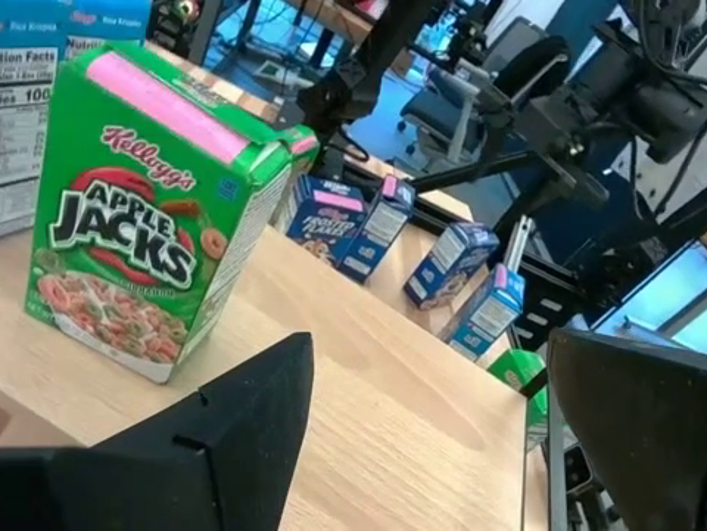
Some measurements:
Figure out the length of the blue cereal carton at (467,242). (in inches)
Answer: 5.6 inches
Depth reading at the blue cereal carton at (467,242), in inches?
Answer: 23.8 inches
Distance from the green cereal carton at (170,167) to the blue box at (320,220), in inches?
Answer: 13.7 inches
